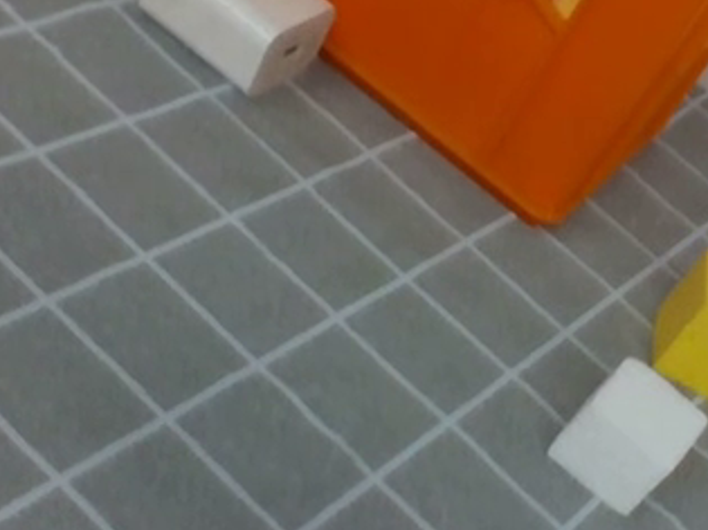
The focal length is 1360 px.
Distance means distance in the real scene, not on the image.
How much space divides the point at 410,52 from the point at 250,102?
62 mm

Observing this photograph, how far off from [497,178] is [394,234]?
57 millimetres

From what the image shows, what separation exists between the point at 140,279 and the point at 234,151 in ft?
0.259

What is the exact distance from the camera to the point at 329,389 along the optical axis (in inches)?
15.69

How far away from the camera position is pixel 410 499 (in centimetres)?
37.9

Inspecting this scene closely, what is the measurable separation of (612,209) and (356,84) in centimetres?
11.2

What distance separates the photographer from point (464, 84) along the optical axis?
494mm

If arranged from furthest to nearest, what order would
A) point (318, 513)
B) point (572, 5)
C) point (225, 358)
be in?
1. point (572, 5)
2. point (225, 358)
3. point (318, 513)

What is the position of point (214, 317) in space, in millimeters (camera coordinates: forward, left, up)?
(399, 41, -15)

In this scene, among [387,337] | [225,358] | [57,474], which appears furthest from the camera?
[387,337]

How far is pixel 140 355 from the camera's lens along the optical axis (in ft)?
1.234

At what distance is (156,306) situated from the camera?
1.287 feet

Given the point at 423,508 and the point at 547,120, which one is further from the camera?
the point at 547,120

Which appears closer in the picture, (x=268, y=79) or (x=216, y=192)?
(x=216, y=192)

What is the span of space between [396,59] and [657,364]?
145 millimetres

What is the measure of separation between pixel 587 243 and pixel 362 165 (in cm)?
9.3

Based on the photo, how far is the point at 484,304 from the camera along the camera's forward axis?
460 millimetres

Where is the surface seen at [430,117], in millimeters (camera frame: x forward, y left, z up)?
(508, -28, 54)

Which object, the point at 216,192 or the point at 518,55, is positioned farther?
the point at 518,55

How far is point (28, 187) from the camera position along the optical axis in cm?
40.6

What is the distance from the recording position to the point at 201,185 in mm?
441

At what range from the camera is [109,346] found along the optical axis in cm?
37.3

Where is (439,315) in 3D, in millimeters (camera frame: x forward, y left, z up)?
(446, -28, -16)
